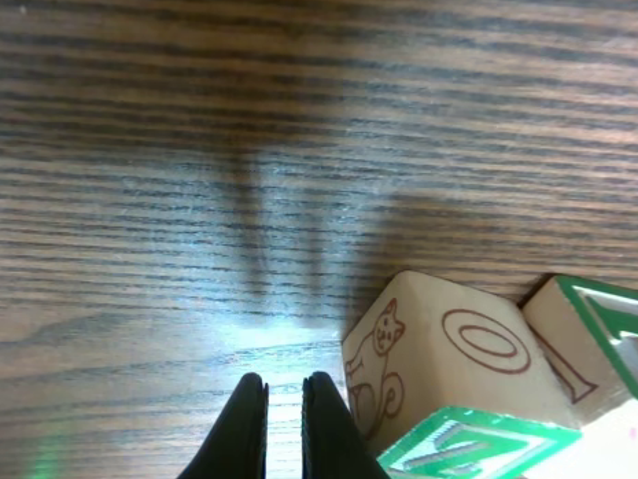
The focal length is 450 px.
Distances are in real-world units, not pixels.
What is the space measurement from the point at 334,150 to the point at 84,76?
0.131 feet

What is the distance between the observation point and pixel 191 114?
0.224ft

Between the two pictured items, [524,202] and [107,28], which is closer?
[107,28]

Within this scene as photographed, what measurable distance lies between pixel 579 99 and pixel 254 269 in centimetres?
6.3

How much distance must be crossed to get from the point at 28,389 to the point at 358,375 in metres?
0.090

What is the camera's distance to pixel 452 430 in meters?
0.077

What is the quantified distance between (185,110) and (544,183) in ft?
0.206

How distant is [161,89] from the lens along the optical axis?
0.065 metres

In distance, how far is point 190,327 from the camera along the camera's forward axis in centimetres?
10.2

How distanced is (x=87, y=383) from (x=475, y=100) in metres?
0.114

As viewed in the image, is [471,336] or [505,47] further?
[471,336]

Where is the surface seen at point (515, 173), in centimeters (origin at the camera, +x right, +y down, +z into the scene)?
(3.4, -1.1, 8.0)

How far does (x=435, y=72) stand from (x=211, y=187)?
40mm

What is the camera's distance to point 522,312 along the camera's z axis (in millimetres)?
102

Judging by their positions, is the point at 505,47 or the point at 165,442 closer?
the point at 505,47

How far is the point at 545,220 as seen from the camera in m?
0.088

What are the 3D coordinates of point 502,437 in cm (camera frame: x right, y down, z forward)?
(3.1, 3.4, 7.9)

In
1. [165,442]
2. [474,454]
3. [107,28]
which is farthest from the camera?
[165,442]

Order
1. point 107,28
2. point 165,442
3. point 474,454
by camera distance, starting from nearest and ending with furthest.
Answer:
1. point 107,28
2. point 474,454
3. point 165,442

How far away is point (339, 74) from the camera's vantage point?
0.066 metres

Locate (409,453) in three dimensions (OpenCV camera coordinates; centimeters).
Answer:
(1.6, 3.8, 8.1)

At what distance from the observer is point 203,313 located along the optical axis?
99 millimetres

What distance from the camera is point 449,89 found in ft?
0.228
